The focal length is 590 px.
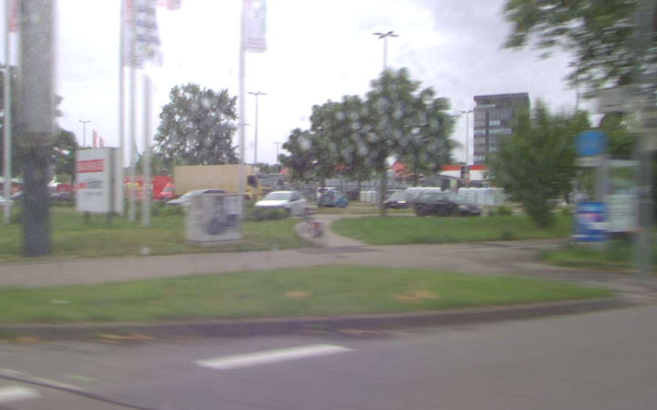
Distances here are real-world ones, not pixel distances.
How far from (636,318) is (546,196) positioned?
54.1 ft

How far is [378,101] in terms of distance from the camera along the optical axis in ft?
91.0

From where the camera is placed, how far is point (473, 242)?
1859 centimetres

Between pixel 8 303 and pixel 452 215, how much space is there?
26773 millimetres

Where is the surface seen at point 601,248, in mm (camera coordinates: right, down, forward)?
(6545, 997, 15311)

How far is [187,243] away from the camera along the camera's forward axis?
47.5 feet

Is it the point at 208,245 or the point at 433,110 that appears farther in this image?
the point at 433,110

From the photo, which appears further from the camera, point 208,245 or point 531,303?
point 208,245

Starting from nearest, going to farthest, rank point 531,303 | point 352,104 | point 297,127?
1. point 531,303
2. point 352,104
3. point 297,127

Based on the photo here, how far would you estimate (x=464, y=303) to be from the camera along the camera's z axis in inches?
308

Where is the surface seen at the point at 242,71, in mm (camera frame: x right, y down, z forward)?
(-3546, -5281, 23955)

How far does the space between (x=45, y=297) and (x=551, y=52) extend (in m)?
15.1

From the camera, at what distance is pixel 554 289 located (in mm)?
9161

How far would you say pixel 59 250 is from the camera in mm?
12966

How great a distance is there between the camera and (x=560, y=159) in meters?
22.6

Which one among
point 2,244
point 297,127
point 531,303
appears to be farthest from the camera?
point 297,127

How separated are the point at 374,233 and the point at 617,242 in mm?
7410

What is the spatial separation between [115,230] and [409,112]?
17.3 m

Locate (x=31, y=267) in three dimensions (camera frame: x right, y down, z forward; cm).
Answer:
(-557, 114, 1051)

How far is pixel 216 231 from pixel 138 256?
248 centimetres

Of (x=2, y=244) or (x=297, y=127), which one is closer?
(x=2, y=244)

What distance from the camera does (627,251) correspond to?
13299mm

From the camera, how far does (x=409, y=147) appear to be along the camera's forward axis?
92.8 ft
